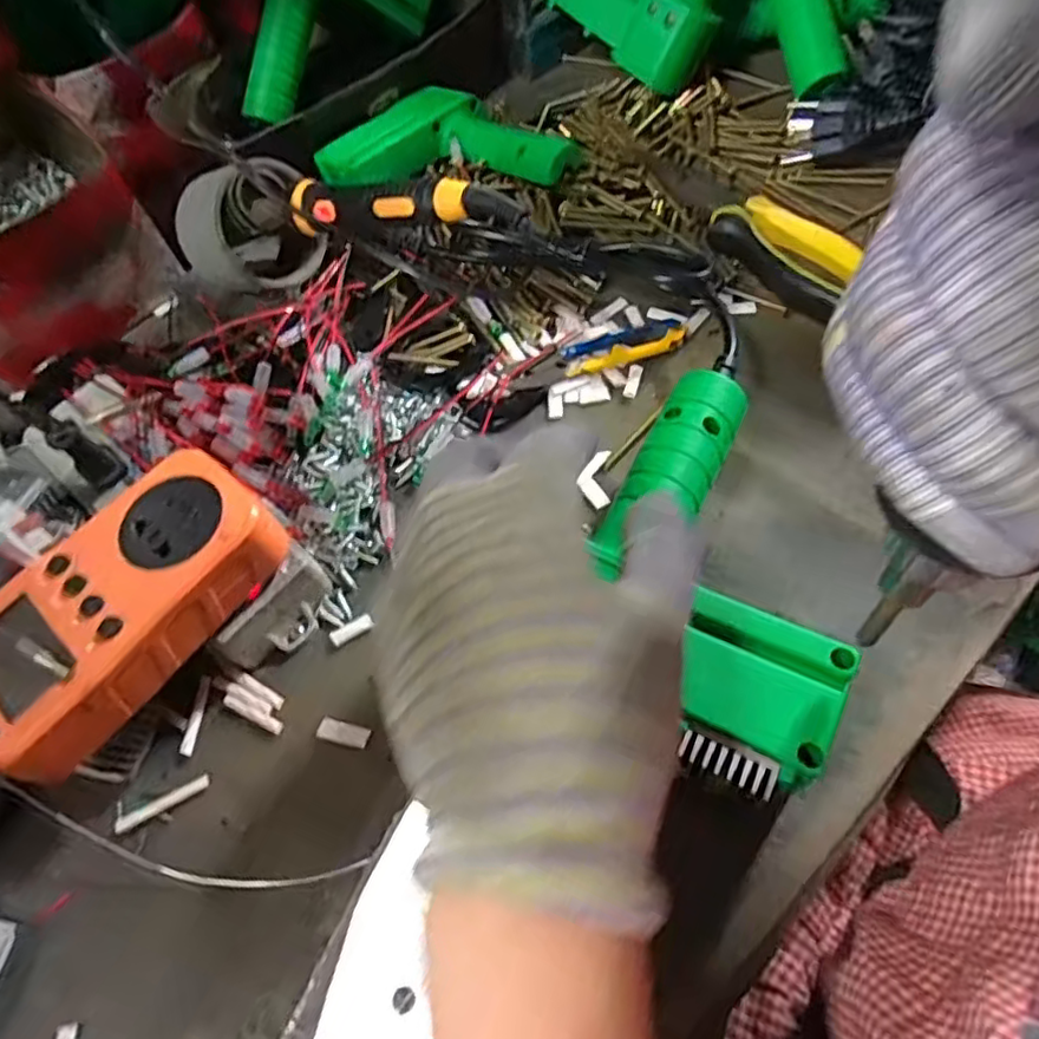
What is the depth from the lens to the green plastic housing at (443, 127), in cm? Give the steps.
Opposite edges: (314, 155), (581, 157)
Real size across the view: about 17.4 cm
Apparent size = sqrt((581 - 314)^2 + (157 - 155)^2) = 267 px
Focal length: about 710 px
Distance from the camera = focal length * real size / apparent size = 710 * 17.4 / 267 = 46.3 cm
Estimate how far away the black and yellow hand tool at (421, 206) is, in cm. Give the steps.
Opposite edges: (287, 202), (519, 204)
Real size across the view: about 10.3 cm
Apparent size = sqrt((519 - 287)^2 + (204 - 202)^2) = 232 px
Distance from the camera = focal length * real size / apparent size = 710 * 10.3 / 232 = 31.5 cm
